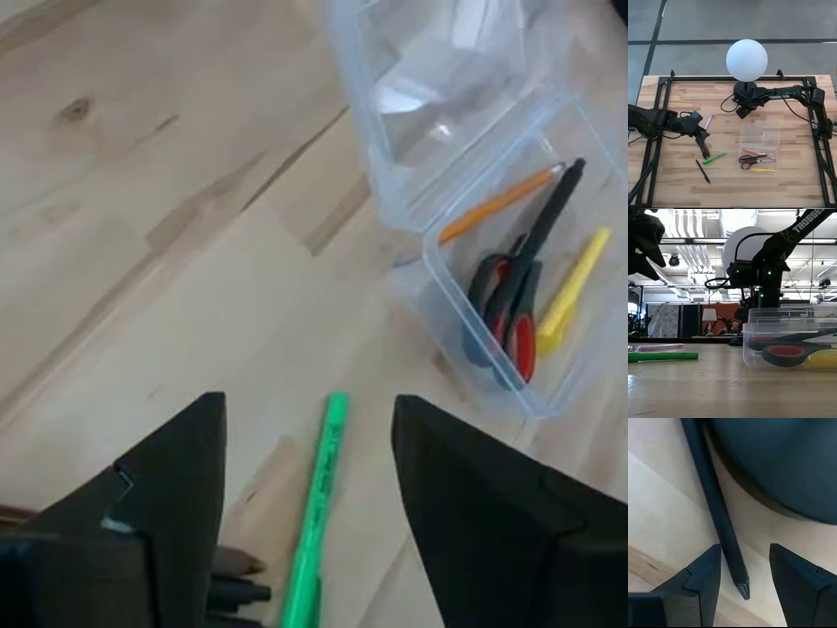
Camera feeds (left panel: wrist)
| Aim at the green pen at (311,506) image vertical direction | Down |
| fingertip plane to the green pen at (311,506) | 12 cm |
